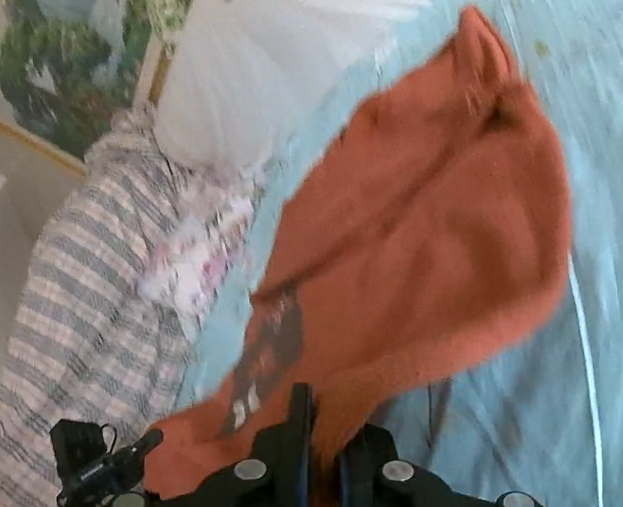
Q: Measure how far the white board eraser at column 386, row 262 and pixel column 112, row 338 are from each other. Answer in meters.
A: not found
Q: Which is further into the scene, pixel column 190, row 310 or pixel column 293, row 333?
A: pixel column 190, row 310
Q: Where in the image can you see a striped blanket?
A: column 81, row 306
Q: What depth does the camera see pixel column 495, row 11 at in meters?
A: 0.343 m
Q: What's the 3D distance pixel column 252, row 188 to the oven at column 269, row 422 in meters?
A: oven not found
